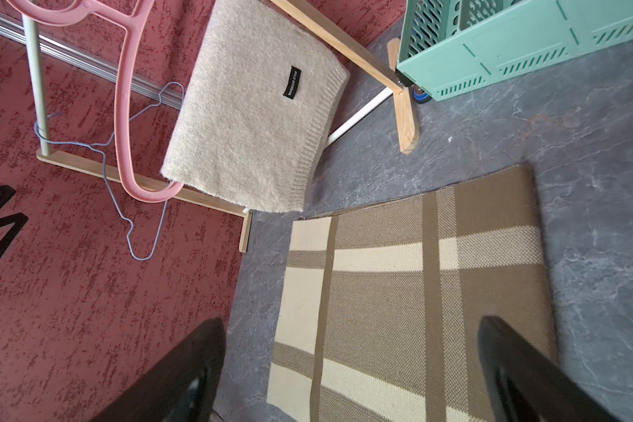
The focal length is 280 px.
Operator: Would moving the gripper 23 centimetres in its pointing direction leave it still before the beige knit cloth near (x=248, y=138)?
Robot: yes
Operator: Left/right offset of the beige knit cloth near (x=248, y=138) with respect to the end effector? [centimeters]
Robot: 15.3 centimetres to the left
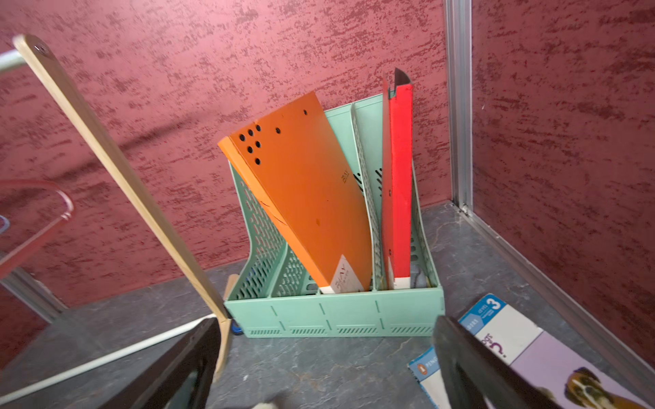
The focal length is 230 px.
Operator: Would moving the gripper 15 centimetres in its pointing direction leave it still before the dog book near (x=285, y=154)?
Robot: yes
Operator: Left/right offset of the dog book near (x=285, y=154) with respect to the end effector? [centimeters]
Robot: 5.4 centimetres to the left
